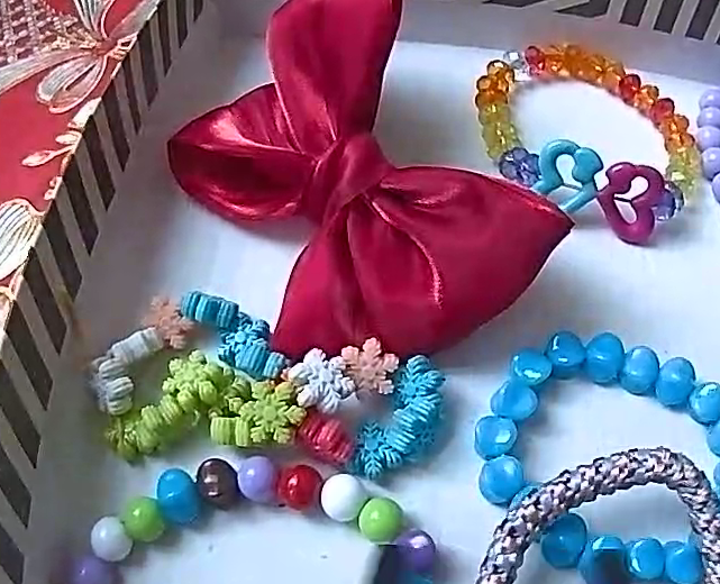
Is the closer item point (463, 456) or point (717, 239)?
point (463, 456)

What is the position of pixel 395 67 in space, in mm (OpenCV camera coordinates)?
(9, -70, 209)

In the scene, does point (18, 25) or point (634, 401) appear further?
point (18, 25)

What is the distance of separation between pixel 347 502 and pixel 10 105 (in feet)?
0.612

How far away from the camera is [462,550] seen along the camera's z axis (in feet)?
0.451

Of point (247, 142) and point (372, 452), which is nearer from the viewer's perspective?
point (372, 452)

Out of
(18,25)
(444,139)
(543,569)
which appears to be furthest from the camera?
(18,25)

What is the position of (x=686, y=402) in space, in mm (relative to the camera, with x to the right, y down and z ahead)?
(76, 25, 148)

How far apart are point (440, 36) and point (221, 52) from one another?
68mm

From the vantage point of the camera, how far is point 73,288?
0.492 ft

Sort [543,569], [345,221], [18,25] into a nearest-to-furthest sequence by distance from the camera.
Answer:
[543,569] → [345,221] → [18,25]

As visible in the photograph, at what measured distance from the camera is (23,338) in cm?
13.3

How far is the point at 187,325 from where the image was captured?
15.9 centimetres

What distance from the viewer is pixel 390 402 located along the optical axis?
149mm

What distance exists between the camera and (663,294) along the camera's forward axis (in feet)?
0.546

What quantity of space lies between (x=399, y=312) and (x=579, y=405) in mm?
47

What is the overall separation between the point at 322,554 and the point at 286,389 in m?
0.035

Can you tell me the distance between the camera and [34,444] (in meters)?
0.132

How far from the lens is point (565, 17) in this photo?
0.648ft

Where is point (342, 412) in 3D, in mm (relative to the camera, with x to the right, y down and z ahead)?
(-4, 25, 146)

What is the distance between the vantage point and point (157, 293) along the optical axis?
0.171 metres

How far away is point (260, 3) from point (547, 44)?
3.58 inches
